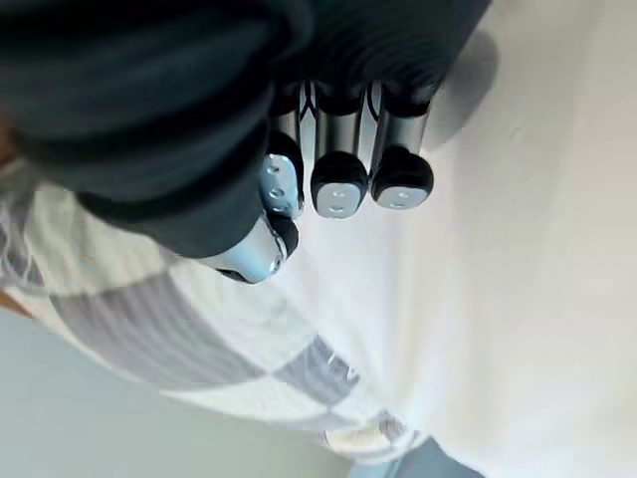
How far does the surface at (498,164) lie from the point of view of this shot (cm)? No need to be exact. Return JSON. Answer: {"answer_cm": 15}
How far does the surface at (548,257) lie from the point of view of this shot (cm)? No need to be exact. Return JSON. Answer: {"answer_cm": 17}
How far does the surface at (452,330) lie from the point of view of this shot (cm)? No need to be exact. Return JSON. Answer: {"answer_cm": 21}
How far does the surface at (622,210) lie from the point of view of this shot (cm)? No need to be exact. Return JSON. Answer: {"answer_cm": 15}
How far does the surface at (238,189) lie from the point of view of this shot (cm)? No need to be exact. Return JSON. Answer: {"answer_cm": 7}
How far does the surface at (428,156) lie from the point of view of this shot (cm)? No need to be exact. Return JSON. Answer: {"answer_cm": 16}
